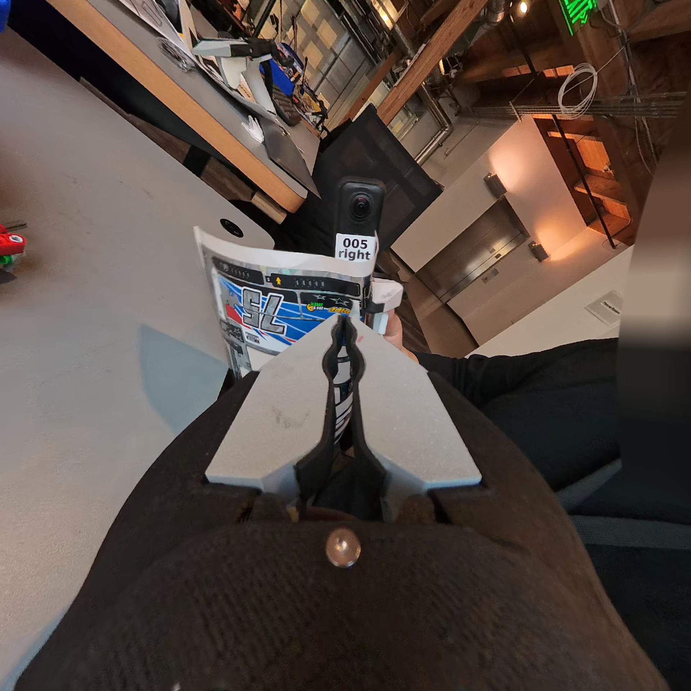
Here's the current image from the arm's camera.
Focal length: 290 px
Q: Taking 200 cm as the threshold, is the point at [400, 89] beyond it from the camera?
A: Yes.
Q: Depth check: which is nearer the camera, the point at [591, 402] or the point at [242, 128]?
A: point at [591, 402]
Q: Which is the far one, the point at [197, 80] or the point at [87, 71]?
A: point at [197, 80]
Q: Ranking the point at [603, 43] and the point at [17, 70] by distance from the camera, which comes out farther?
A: point at [603, 43]
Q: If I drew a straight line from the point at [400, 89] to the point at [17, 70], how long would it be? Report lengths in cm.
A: 366.1
